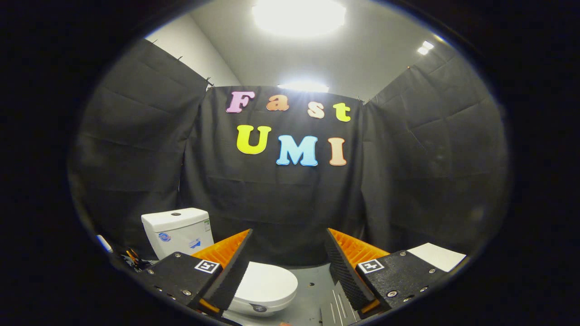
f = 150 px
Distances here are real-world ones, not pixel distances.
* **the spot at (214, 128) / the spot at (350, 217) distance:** 1.6 m
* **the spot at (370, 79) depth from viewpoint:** 2.3 m
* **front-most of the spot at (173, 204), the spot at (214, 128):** the spot at (173, 204)
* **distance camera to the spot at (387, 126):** 1.0 m
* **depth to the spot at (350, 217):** 1.1 m
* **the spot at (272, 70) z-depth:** 2.5 m
